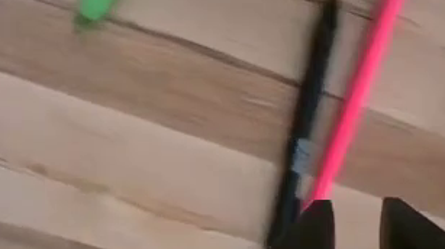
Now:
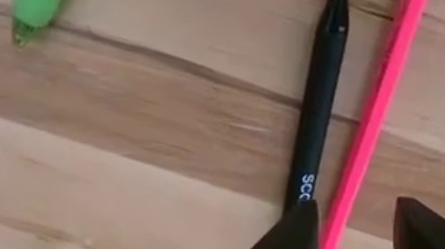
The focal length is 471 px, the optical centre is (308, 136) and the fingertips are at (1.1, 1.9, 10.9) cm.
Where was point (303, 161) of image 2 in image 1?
[300, 129]
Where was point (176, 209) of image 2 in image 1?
[195, 166]
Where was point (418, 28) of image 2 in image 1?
[392, 29]
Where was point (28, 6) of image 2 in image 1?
[88, 3]
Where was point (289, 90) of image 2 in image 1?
[290, 73]
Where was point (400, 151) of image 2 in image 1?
[376, 122]
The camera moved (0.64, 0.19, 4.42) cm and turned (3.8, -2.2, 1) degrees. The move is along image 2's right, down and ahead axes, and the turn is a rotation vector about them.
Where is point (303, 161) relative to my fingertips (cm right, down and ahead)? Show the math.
In image 1: (300, 129)
Lens distortion: small
Without the rotation = (300, 129) rotated by (-3.8, 2.2, -1) degrees = (318, 160)
Disparity in x = 318 - 303 = 15 px
Pixels from centre = 318 - 308 = 10 px
Depth = (focal length · move right - pixels from centre · move ahead) / disparity = (471 · 0.64 - 10 · 4.42) / 15 = (301.44 - 44.2) / 15 = 257.24 / 15 = 17.1 cm
Right of the camera = (x - centre x) · depth / focal length = (303 - 308) · 17.1 / 471 = -0.2 cm
Down from the camera = (y - centre y) · depth / focal length = (161 - 136) · 17.1 / 471 = 0.9 cm
Offset = (right, down, depth) - fingertips = (-0.2, 0.9, 17.1) - (1.1, 1.9, 10.9) = (-1.3, -1.0, 6.2) cm
If I closed now, would that point be between the fingertips? no
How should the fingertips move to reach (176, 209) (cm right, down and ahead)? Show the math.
In image 1: (195, 166)
Lens distortion: small
Without the rotation = (195, 166) rotated by (-3.8, 2.2, -1) degrees = (214, 199)
Disparity in x = 214 - 176 = 38 px
Pixels from centre = 214 - 308 = -94 px
Depth = (focal length · move right - pixels from centre · move ahead) / disparity = (471 · 0.64 - (-94) · 4.42) / 38 = (301.44 - (-415.48)) / 38 = 716.92 / 38 = 18.9 cm
Right of the camera = (x - centre x) · depth / focal length = (176 - 308) · 18.9 / 471 = -5.3 cm
Down from the camera = (y - centre y) · depth / focal length = (209 - 136) · 18.9 / 471 = 2.9 cm
Offset = (right, down, depth) - fingertips = (-5.3, 2.9, 18.9) - (1.1, 1.9, 10.9) = (-6.4, 1.0, 8.0) cm
If I closed now, would that point be between the fingertips? no
